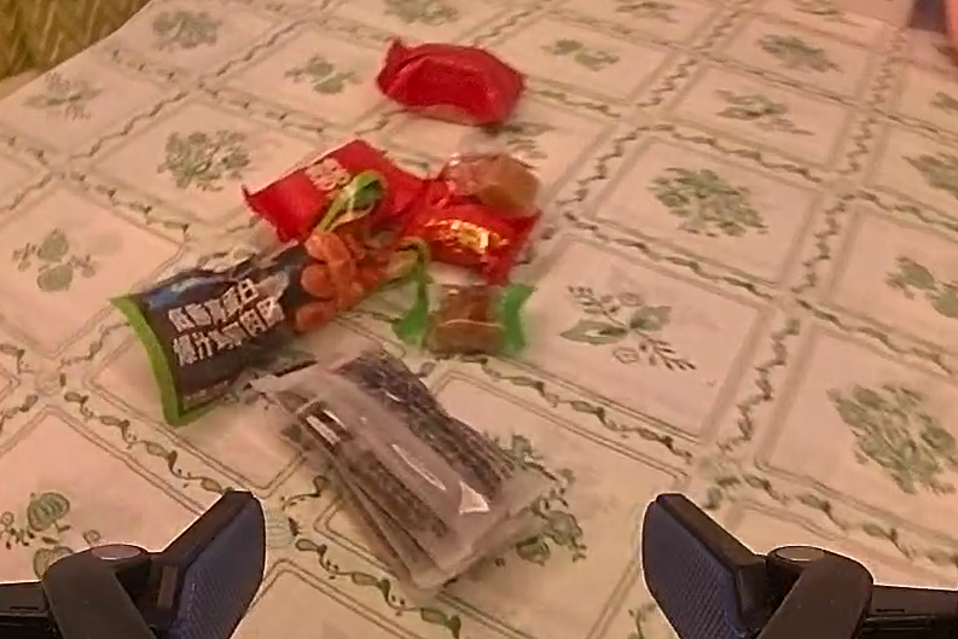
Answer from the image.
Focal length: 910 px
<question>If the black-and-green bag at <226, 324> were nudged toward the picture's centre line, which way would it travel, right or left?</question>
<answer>right</answer>
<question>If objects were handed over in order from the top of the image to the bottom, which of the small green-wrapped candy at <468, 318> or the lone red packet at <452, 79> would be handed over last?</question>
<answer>the small green-wrapped candy</answer>
